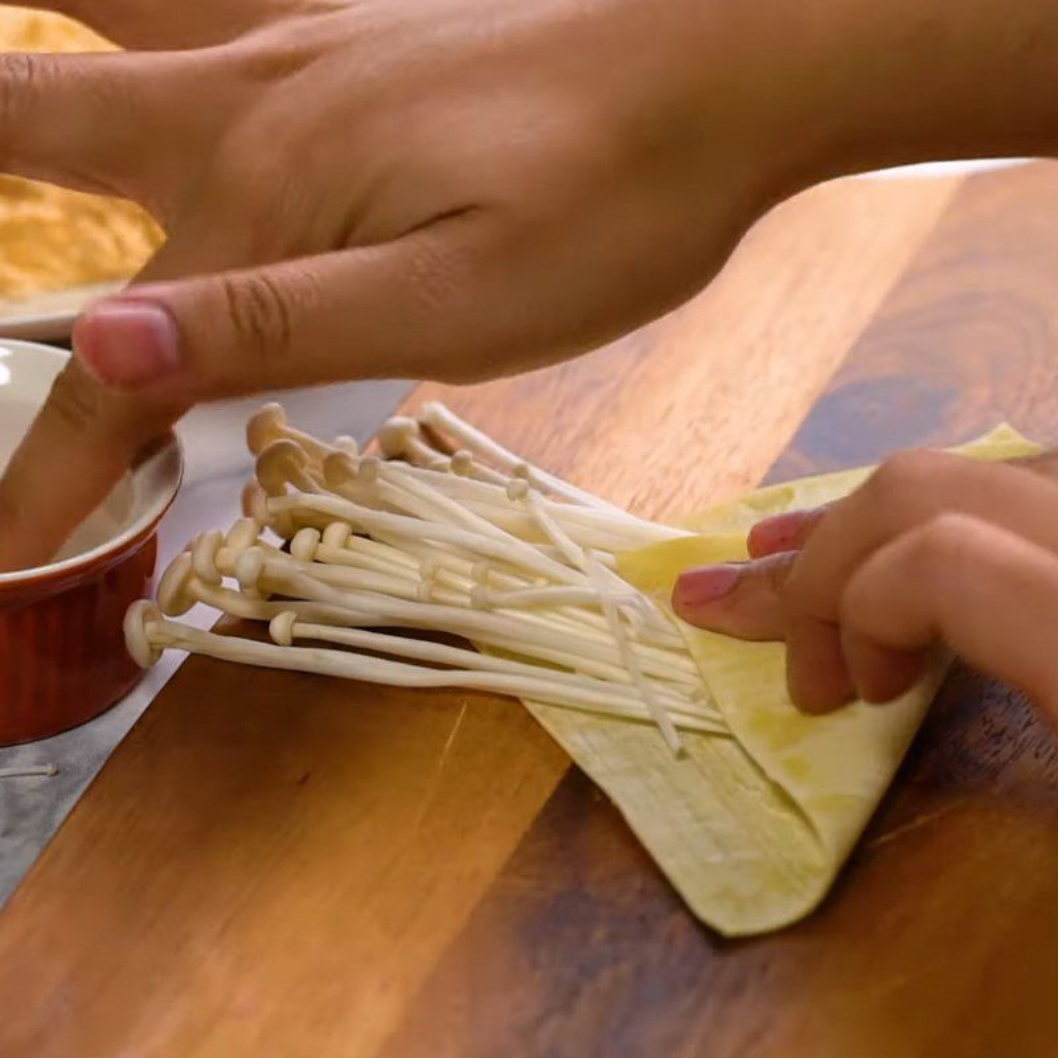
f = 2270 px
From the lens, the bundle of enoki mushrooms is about 0.392 m away.
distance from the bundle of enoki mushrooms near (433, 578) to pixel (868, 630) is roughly 0.081 m
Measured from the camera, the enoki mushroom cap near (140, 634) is 0.392 m away.
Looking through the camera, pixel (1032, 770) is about 0.368 m away.
